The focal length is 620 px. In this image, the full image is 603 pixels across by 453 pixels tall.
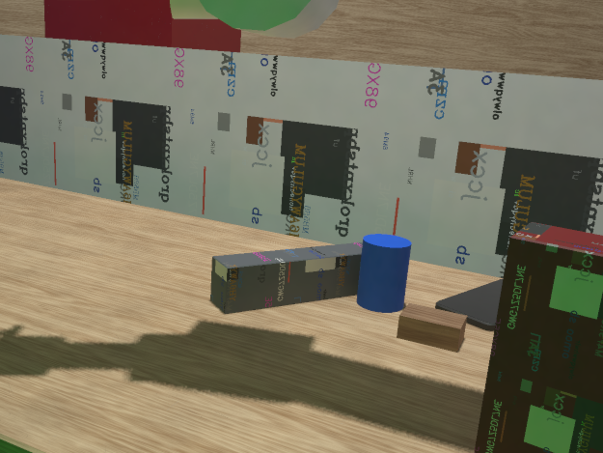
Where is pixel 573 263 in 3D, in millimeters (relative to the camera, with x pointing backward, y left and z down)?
(-269, -117, 16)

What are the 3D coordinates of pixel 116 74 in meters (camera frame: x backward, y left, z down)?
(-1.177, 0.349, -0.285)

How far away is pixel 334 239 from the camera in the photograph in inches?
41.50

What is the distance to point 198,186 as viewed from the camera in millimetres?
1150

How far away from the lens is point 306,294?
0.631 metres

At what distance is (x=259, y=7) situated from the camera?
0.399m

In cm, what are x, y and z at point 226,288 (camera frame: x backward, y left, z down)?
(-58.3, 7.0, 5.8)

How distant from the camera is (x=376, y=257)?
2.008 ft

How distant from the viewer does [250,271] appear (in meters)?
0.591

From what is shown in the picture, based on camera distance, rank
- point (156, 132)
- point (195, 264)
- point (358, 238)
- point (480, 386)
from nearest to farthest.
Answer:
1. point (480, 386)
2. point (195, 264)
3. point (358, 238)
4. point (156, 132)

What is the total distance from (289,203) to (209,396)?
65.2cm

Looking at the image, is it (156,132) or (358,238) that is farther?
(156,132)

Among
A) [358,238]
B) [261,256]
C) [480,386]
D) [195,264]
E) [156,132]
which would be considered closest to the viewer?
[480,386]

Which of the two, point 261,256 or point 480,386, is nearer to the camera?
point 480,386

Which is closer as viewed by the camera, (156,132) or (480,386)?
(480,386)

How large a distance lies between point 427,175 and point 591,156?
23.1 centimetres

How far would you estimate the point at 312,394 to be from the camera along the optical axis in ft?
1.509

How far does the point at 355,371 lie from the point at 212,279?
0.182m

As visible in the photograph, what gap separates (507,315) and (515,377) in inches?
1.18

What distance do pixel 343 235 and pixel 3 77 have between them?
0.805 metres

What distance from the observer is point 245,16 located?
0.401 metres

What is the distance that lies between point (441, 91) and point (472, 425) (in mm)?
607

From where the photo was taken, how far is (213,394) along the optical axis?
1.475ft
